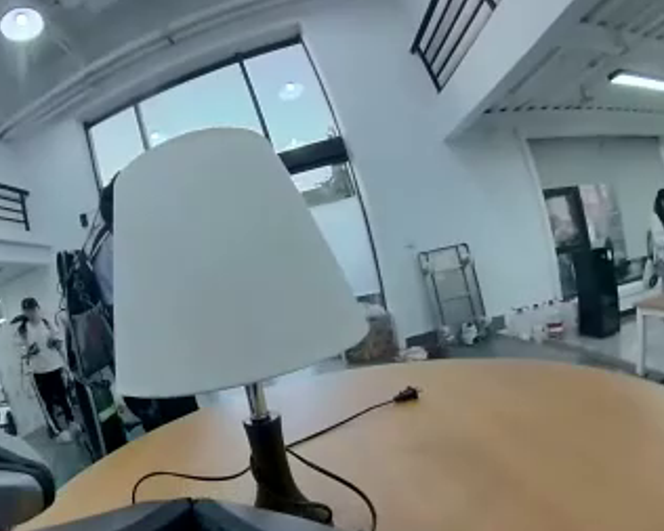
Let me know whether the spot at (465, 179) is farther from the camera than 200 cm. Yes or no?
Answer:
Yes.
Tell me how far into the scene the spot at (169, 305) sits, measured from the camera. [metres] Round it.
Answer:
0.17 m.
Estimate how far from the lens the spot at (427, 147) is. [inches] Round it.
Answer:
155 in.
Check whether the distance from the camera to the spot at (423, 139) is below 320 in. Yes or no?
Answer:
Yes.
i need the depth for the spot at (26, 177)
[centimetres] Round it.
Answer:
326 cm.
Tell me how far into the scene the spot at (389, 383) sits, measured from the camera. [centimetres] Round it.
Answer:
63 cm.
